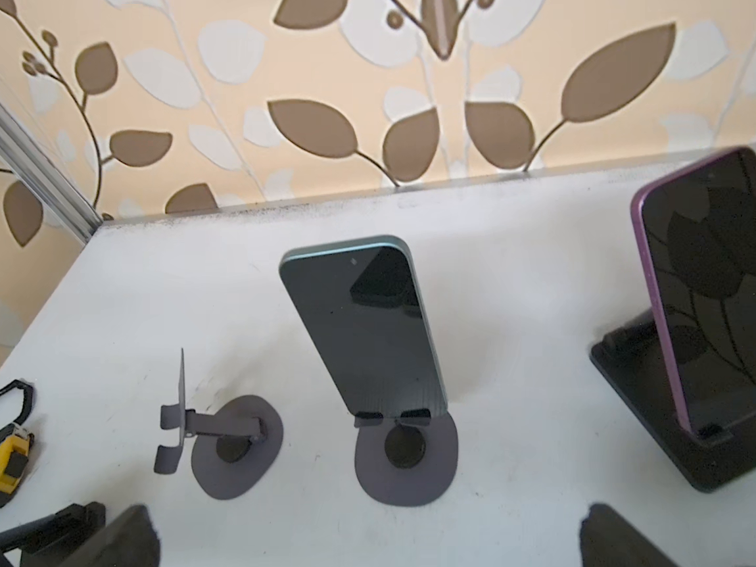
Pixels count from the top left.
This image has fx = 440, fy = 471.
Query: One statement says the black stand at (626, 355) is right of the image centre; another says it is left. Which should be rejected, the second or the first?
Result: The second.
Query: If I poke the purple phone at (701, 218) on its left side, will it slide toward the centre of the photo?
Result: No.
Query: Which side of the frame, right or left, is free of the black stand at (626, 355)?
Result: Left.
